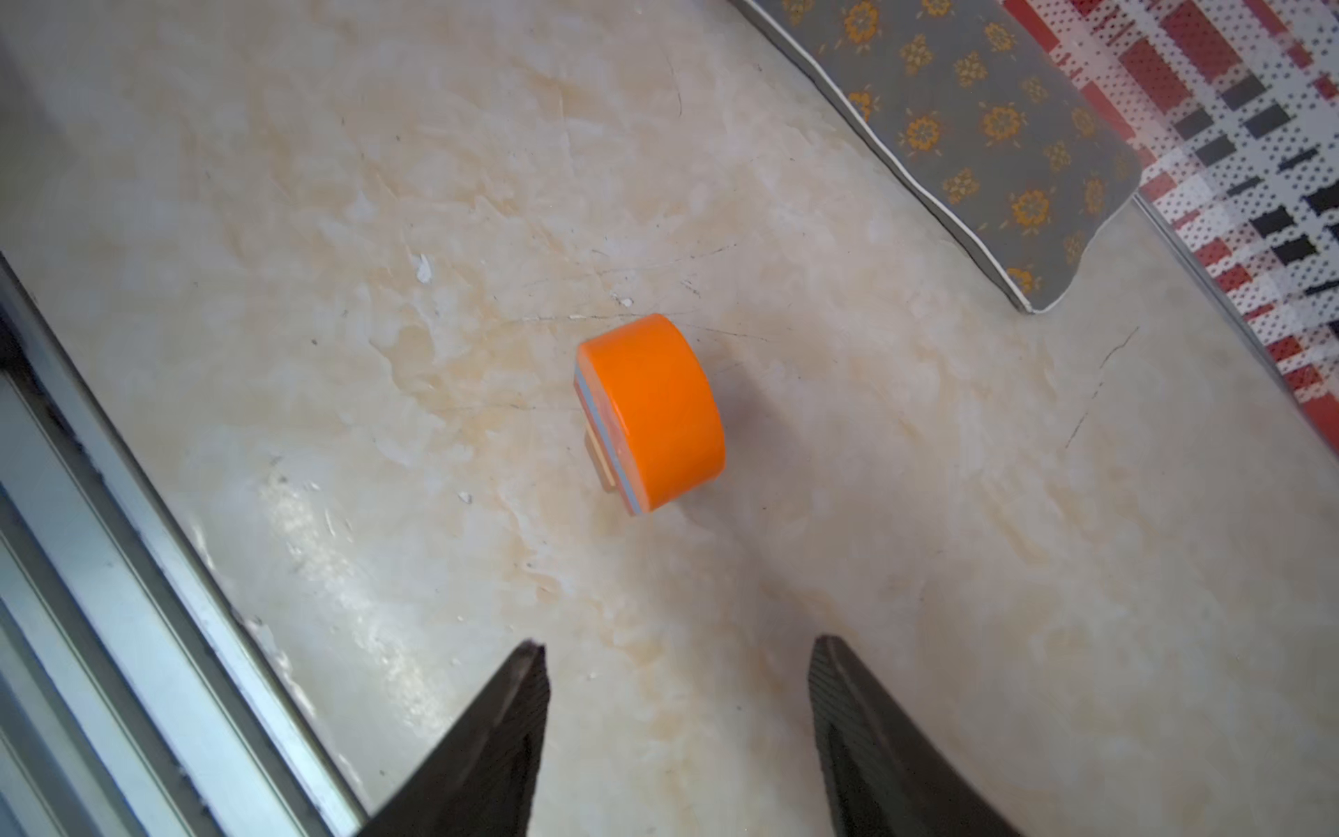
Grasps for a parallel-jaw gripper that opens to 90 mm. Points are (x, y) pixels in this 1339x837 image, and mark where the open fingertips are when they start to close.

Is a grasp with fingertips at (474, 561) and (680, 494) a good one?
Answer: No

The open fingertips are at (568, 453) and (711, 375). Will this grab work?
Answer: Yes

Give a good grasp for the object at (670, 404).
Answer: [[550, 453], [727, 380]]

